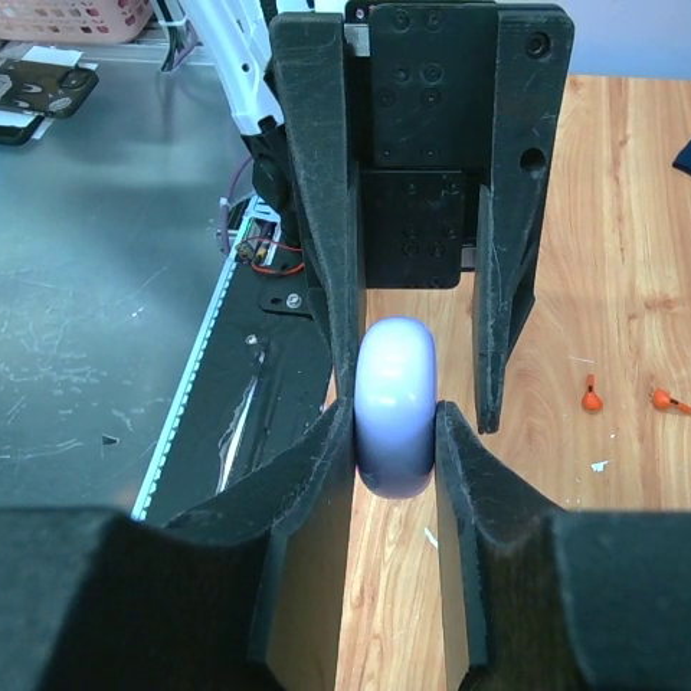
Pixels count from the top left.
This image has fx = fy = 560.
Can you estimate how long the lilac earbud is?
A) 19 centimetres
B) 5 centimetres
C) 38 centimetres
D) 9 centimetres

B) 5 centimetres

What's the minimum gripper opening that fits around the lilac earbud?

2 centimetres

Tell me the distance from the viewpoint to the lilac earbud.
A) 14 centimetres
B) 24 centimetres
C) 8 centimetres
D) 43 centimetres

A) 14 centimetres

